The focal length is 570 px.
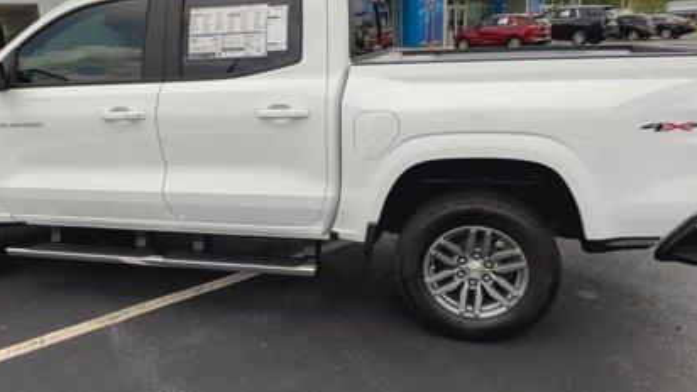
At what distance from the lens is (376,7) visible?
385cm

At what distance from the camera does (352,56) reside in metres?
3.14

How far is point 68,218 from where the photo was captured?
3604 millimetres

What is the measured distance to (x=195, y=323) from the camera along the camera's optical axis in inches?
135

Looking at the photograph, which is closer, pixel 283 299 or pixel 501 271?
pixel 501 271

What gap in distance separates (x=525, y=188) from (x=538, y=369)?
934 mm

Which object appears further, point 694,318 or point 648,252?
point 648,252

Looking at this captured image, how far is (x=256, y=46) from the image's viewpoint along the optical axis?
3.14 m

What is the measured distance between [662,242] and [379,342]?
1.51m

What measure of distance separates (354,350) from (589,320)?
1.40 m

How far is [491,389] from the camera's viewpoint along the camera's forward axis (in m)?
2.78

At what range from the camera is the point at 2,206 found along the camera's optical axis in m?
3.70

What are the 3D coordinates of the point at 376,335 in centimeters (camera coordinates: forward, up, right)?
(328, -79, 16)

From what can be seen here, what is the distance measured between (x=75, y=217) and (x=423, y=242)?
85.9 inches

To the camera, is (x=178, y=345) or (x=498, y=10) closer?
(x=178, y=345)

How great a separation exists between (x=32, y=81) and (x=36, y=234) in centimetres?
179

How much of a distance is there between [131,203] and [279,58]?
4.14 ft

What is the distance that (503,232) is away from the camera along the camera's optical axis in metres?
3.00

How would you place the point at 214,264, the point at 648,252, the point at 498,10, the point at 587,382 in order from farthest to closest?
the point at 498,10 → the point at 648,252 → the point at 214,264 → the point at 587,382

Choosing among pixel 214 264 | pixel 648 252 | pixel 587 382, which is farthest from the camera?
pixel 648 252

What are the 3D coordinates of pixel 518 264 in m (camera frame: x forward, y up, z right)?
(3.05, -0.36, 0.89)

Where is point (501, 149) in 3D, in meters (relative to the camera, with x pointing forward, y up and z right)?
(2.80, 0.23, 0.74)

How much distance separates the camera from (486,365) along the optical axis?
2972 millimetres
